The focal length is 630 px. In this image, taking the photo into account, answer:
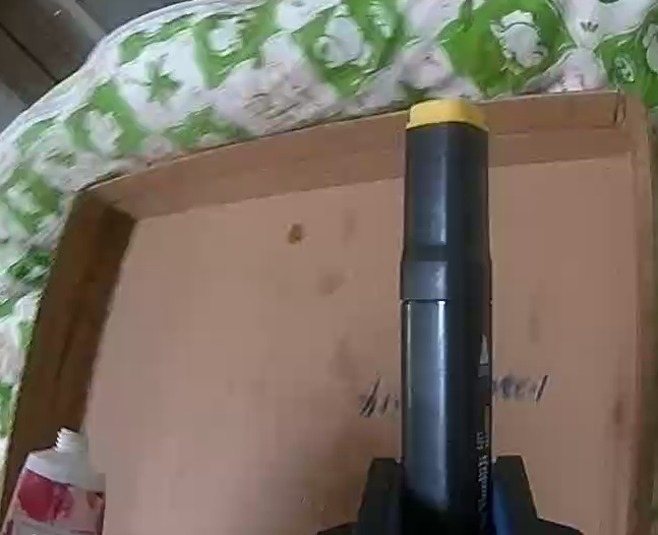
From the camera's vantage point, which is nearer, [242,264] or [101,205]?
[242,264]

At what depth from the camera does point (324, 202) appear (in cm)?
29.9

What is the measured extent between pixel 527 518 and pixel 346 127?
200 mm

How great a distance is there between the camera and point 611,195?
0.747 ft

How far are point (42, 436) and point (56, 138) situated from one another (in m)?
0.16

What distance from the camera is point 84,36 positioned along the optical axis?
49.04 inches

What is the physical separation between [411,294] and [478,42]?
0.451 ft

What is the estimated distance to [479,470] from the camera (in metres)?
0.10

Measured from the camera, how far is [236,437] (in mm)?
266

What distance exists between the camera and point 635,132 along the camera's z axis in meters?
0.20

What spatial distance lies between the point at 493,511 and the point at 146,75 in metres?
0.24

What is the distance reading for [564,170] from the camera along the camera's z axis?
0.24 meters

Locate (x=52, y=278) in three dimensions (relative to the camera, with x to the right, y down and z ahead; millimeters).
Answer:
(-159, 4, 333)

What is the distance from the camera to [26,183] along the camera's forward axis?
34.8cm

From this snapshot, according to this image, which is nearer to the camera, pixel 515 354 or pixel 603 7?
pixel 603 7

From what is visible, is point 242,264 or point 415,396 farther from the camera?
point 242,264

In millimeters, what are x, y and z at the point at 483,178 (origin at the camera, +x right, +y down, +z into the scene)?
(27, -16, 109)

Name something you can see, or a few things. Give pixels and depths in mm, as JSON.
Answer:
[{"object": "black marker", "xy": [443, 421], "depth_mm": 104}]
